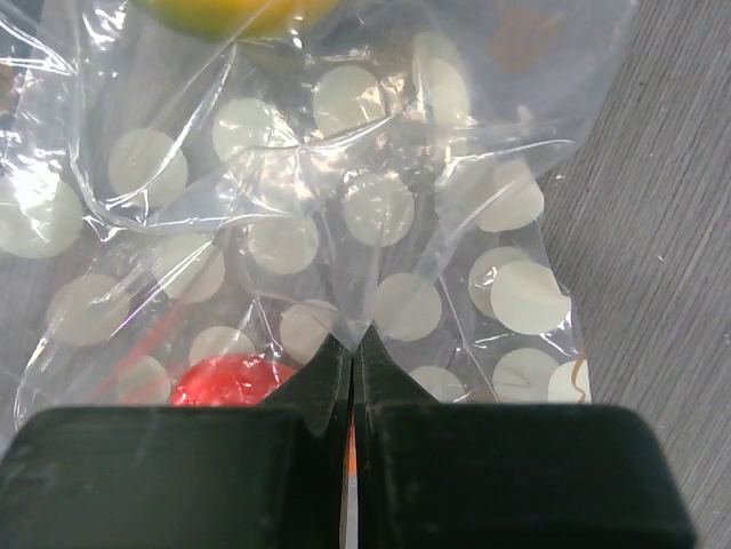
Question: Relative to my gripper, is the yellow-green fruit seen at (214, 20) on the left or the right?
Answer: Left.

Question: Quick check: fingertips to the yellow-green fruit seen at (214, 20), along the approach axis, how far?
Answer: About 8.6 cm.

